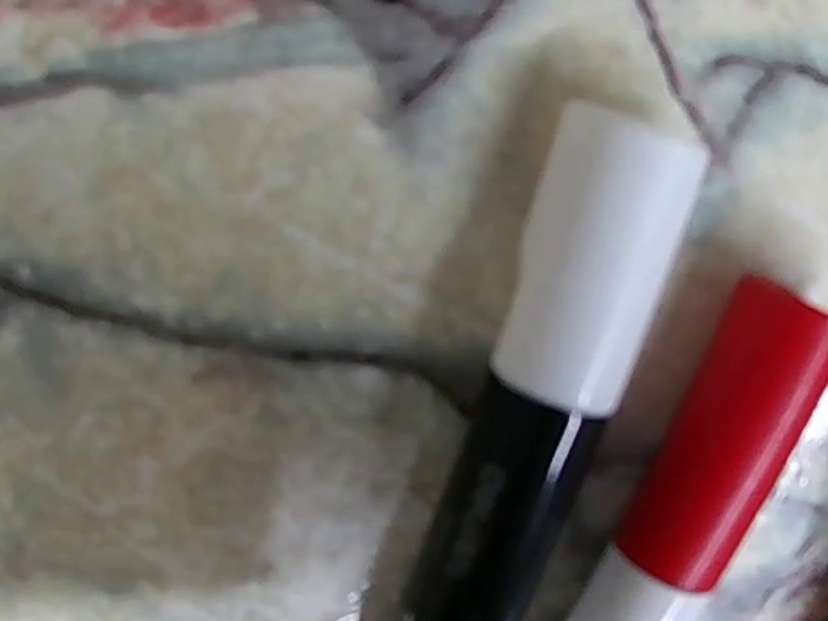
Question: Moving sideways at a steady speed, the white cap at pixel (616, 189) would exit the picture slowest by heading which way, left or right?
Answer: Left.

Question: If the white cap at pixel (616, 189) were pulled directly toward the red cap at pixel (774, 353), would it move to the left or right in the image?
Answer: Right.

